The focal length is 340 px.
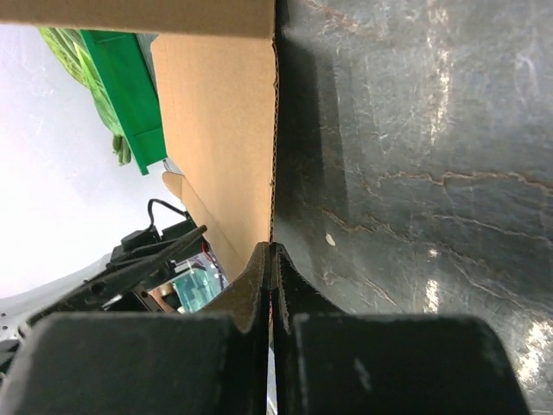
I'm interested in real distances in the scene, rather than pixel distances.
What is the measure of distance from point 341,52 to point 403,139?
3.4 cm

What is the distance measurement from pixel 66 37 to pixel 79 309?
0.416m

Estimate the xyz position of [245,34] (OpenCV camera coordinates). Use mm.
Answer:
(-11, -64, 123)

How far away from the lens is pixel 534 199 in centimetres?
6.9

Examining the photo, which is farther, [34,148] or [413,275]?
[34,148]

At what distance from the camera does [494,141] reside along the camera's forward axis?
0.072 meters

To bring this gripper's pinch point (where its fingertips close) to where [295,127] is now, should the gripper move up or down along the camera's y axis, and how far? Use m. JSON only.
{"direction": "up", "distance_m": 0.054}

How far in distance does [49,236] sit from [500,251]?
876 millimetres

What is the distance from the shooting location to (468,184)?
0.082 meters

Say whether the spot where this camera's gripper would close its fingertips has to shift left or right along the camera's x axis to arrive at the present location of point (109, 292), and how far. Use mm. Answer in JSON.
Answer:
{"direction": "left", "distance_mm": 110}

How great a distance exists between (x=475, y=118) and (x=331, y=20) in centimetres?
5.4

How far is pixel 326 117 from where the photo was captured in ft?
0.408

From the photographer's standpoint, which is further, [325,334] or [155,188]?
[155,188]

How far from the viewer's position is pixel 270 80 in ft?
0.428

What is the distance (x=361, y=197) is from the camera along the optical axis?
12.5 cm

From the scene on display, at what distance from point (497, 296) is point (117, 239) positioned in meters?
0.866

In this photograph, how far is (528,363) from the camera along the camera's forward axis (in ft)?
0.102

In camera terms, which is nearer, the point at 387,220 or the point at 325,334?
the point at 325,334

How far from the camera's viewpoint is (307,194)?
0.167 m

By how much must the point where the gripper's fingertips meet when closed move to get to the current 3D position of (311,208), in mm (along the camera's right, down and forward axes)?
(20, -18, 19)

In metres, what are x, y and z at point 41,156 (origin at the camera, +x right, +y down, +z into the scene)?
(-0.480, -0.106, 0.685)

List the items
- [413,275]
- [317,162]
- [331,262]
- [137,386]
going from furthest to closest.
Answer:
[331,262], [317,162], [413,275], [137,386]

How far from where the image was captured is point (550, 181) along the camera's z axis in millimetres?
65

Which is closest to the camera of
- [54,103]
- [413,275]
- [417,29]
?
[417,29]

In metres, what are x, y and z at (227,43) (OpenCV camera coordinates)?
(-0.023, -0.079, 0.161)

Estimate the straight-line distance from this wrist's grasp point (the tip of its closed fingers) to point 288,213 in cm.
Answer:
5.3

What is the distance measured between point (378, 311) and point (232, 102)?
0.401 feet
